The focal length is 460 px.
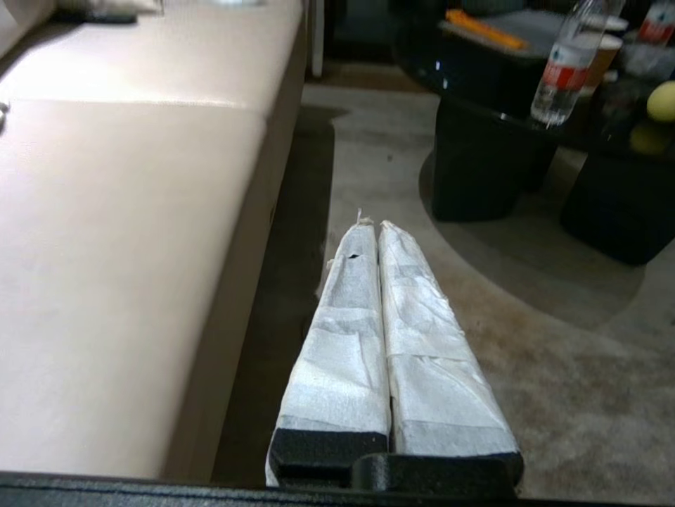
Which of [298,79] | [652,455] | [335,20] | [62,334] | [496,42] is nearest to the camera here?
[62,334]

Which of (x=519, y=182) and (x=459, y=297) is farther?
(x=519, y=182)

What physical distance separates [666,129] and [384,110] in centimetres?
117.5

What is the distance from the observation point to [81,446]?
315mm

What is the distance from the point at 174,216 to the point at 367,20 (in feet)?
6.156

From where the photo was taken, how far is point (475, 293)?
42.59 inches

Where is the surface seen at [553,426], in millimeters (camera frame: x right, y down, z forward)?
(399, 320, 834)

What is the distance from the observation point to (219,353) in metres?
0.522

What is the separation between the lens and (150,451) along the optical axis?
327mm

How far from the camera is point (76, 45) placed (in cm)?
94.7

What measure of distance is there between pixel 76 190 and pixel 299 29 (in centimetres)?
86.3

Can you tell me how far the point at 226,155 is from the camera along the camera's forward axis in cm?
64.5

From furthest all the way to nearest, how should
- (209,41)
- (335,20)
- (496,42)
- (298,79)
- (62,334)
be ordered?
(335,20) > (298,79) > (496,42) > (209,41) > (62,334)

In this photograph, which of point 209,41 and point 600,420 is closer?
point 600,420

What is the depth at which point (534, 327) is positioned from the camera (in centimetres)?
101.6

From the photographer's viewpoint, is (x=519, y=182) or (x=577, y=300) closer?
(x=577, y=300)

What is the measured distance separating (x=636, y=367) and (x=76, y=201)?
42.14 inches

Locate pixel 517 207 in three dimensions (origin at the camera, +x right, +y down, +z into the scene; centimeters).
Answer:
(54.4, -13.8, 137.1)

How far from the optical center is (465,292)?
3.555ft

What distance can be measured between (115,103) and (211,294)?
492 millimetres

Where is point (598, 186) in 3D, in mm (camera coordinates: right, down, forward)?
(670, -170, 1164)

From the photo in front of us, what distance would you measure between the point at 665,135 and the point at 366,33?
5.284 feet

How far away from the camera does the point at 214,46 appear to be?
3.254 feet
